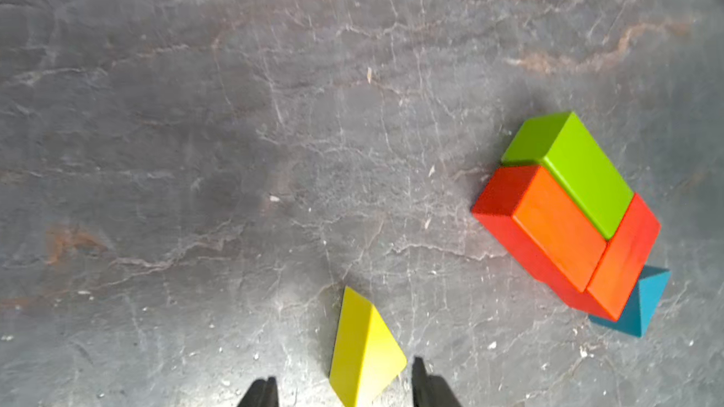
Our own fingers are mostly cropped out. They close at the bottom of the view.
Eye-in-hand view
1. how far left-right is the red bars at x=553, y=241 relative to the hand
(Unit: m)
right by 0.100
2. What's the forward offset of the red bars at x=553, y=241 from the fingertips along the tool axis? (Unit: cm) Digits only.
8.5
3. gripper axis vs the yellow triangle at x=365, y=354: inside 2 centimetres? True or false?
False.
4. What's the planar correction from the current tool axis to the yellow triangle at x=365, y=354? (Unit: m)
right by 0.010; down by 0.031
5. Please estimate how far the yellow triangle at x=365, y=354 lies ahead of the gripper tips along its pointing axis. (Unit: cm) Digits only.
4.2
